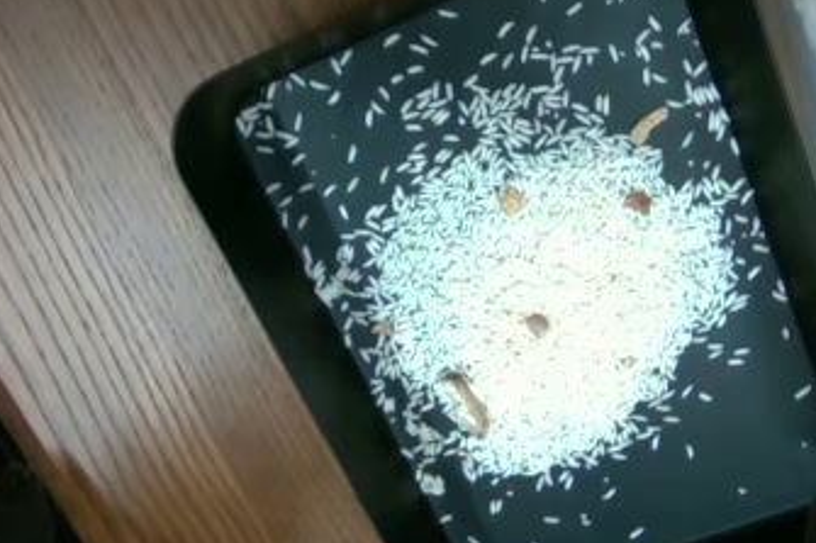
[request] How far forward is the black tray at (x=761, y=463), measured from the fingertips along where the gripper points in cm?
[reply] 18.1 cm from the fingertips.
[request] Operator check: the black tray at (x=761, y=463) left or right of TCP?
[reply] Right, I think.
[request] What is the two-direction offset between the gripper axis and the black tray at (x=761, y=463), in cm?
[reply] You'd move 13.7 cm right and 15.9 cm down.
